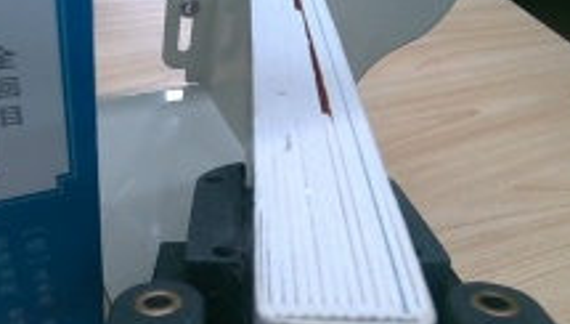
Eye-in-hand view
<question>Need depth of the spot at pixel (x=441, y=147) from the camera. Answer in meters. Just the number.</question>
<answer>0.317</answer>
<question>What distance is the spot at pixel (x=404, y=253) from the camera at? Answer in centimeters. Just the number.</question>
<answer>7.2</answer>
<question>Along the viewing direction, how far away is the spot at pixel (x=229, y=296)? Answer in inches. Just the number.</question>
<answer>3.1</answer>
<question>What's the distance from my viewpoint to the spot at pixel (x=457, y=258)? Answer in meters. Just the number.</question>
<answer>0.261</answer>
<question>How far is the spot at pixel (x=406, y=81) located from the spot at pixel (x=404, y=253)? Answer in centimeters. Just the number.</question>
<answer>29.9</answer>
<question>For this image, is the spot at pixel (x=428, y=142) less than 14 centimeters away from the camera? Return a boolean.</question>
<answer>false</answer>
